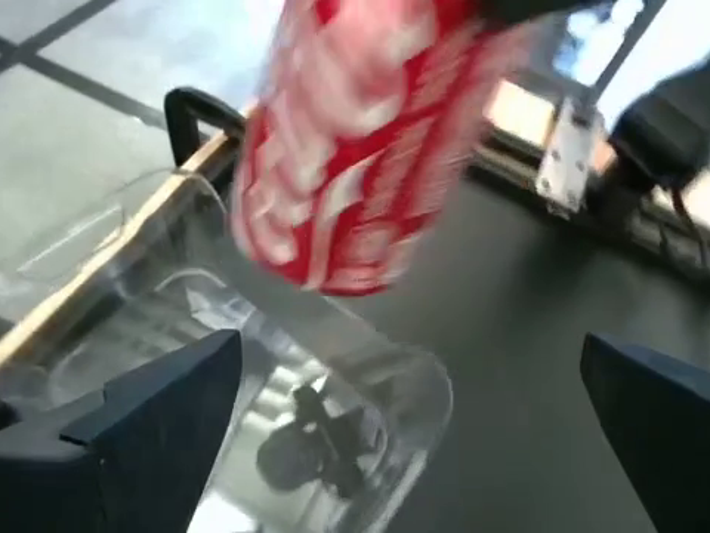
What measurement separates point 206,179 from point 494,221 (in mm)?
292

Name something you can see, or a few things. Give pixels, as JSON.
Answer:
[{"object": "red can", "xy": [364, 148]}]

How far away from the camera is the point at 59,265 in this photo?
0.358 meters

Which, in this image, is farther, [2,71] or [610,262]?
[2,71]

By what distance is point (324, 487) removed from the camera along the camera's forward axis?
13.38 inches

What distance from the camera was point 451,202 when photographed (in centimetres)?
50.6

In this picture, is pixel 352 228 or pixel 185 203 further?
pixel 185 203

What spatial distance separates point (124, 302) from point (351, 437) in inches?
8.30

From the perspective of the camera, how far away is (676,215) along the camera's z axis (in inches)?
20.04

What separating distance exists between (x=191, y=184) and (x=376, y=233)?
35.6cm

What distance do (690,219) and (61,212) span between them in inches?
58.89

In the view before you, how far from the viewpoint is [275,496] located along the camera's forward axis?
1.091 ft

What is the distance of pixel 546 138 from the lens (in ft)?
1.789

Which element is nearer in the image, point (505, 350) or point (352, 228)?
point (352, 228)

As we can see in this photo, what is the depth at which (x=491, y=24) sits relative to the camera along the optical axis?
102 millimetres

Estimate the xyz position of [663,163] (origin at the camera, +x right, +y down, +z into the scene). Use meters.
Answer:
(0.269, -0.090, 0.407)

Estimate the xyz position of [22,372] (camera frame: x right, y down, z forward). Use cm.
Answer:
(-23.7, 7.6, 34.5)

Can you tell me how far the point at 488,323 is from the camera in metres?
0.434
